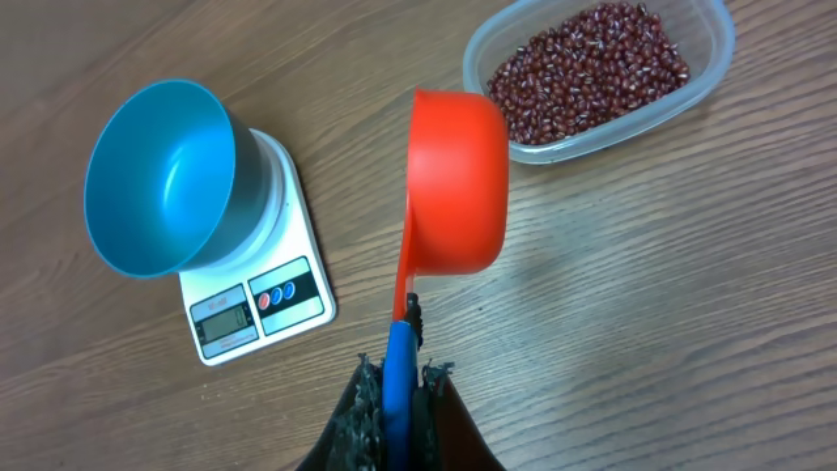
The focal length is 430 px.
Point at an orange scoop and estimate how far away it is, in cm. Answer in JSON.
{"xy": [458, 148], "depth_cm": 11.5}
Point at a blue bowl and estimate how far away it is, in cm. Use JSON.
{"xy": [175, 185], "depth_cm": 42.0}
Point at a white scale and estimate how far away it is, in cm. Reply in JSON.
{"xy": [256, 296], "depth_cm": 39.6}
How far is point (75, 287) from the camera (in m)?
0.510
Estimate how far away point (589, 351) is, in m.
0.315
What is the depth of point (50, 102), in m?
0.586
